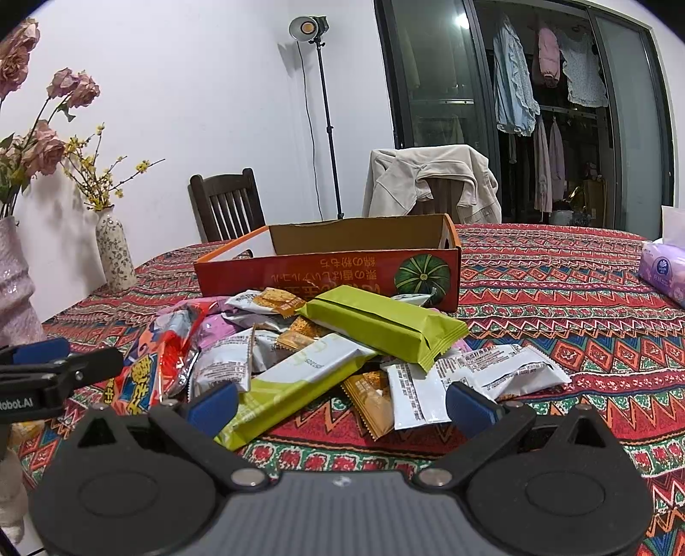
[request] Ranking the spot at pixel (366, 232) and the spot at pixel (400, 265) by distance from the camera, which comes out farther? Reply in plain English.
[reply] That would be the spot at pixel (366, 232).
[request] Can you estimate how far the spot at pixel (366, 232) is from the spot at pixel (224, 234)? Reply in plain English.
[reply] About 750 mm.
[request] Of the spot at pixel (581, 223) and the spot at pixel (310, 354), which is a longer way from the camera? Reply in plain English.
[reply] I think the spot at pixel (581, 223).
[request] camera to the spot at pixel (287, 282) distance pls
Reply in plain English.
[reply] Somewhere near 360 mm.
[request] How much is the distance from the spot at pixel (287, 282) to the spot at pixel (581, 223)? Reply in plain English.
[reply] I get 3995 mm.
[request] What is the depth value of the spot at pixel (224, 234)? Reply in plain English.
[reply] 1096 mm, roughly.
